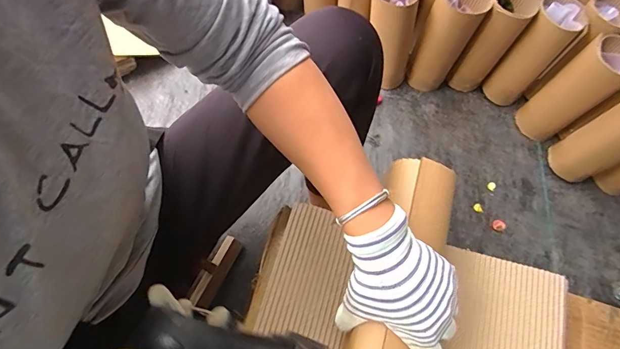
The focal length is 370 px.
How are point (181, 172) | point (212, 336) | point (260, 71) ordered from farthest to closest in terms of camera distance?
point (181, 172)
point (260, 71)
point (212, 336)

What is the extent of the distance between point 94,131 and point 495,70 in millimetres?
863

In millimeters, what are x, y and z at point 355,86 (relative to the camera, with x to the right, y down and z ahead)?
(56, -107, 456)

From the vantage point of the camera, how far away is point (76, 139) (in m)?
0.223

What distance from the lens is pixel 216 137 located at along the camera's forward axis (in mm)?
470

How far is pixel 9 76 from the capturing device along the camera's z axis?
0.181 metres

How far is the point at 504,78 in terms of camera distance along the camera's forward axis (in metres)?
0.843

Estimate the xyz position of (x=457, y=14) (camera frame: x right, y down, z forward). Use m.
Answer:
(0.282, -0.305, 0.713)

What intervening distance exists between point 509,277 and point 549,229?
1.382 feet

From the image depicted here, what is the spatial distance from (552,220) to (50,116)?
2.920ft

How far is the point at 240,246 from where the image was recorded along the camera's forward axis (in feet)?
2.491

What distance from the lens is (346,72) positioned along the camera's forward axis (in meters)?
0.441

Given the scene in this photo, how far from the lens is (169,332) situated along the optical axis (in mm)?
278

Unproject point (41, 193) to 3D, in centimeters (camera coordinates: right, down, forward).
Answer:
(-15.1, 1.1, 21.1)

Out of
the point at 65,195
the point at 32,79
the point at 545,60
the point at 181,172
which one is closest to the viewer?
the point at 32,79

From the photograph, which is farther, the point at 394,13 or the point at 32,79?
the point at 394,13

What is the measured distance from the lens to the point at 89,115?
0.230 meters

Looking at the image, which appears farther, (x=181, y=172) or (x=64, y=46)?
(x=181, y=172)

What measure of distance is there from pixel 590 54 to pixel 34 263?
860 mm

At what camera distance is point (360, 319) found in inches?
13.69

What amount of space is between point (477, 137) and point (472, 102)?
0.099m

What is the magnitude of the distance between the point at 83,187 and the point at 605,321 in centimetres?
62.9

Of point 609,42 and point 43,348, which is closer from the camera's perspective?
point 43,348
